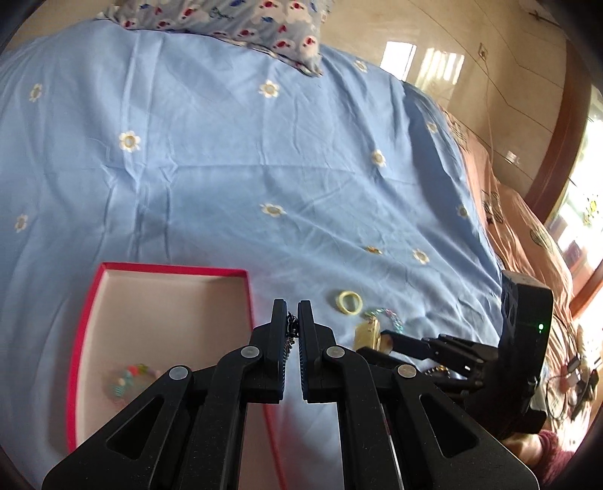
From where the camera is, is the point at (398, 125) the more distant one compared to the point at (266, 209)? (Y/N)
Y
From where the camera is, is the point at (103, 351) the more distant one compared to the point at (454, 189)? (Y/N)
N
From where the camera is, is the point at (220, 63) the more distant one compared to the point at (408, 203)? (Y/N)
N
